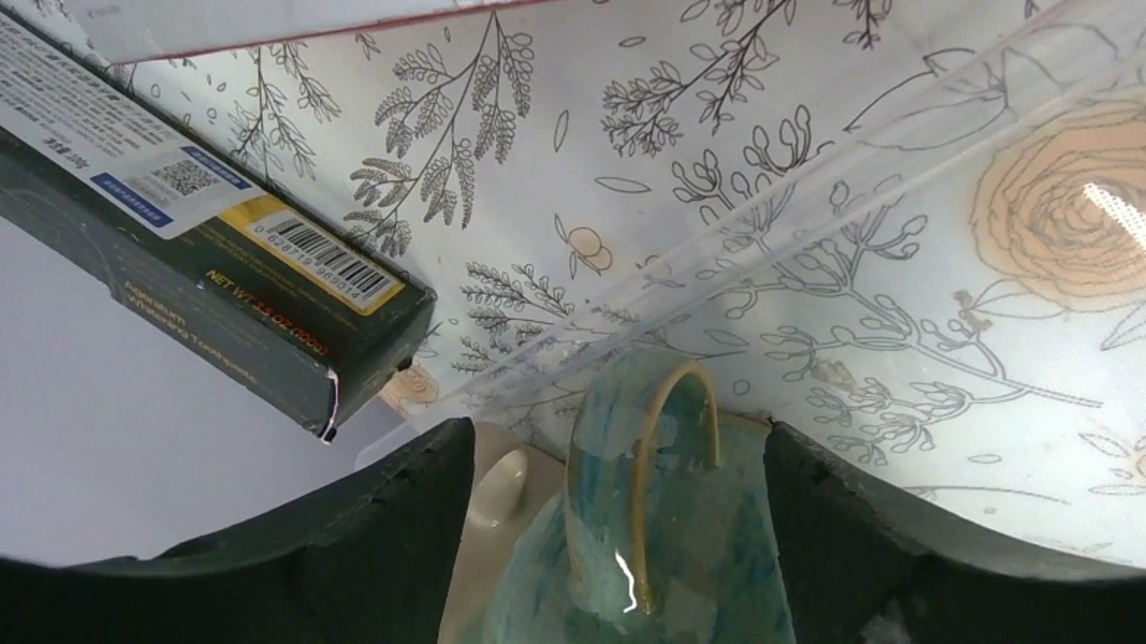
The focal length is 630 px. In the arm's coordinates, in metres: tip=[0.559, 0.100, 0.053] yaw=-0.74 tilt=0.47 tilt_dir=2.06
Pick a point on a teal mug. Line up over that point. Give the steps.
Teal mug: at (637, 608)
Going straight down, the gripper lands at: (615, 426)
Gap right in the image ≈ 0.021 m
Gap up in the image ≈ -0.014 m
Image right, in the arm's axes = (cos(yaw), sin(yaw)) = (cos(-0.74), sin(-0.74)) = (0.738, -0.674)
Image up, in the arm's axes = (-sin(yaw), cos(yaw)) = (0.674, 0.738)
Move = gap right * image right + gap up * image up = 0.021 * (0.738, -0.674) + (-0.014) * (0.674, 0.738) = (0.006, -0.024) m
Target = tip + move = (0.559, 0.100) + (0.006, -0.024) = (0.565, 0.076) m
Distance to move = sqrt(0.006^2 + (-0.024)^2) = 0.025 m
Lined up already (within 0.02 m)? 0.025 >= 0.02, so no
